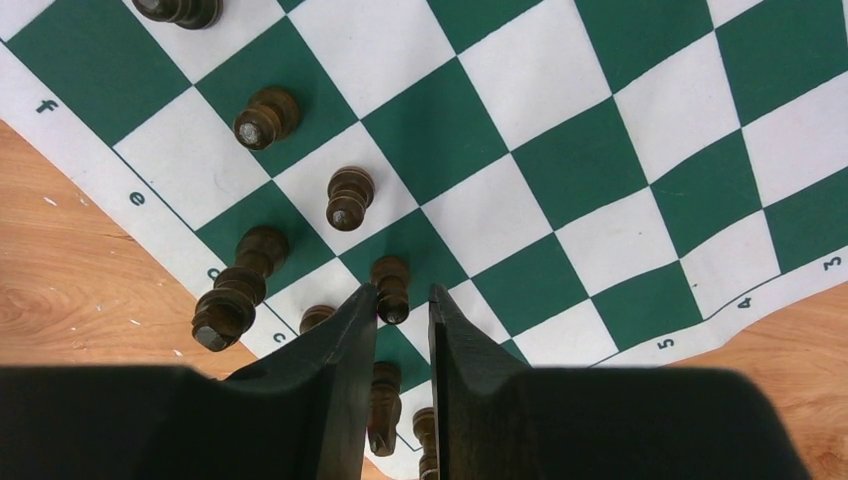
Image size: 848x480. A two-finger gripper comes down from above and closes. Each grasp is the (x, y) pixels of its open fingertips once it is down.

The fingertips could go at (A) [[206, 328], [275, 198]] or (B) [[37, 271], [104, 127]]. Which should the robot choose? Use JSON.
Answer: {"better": "A", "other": "misses"}

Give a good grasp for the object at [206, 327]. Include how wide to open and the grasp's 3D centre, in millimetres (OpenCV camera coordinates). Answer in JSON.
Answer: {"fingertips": [[198, 243], [295, 303]], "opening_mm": 36, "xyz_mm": [-55, 12, 138]}

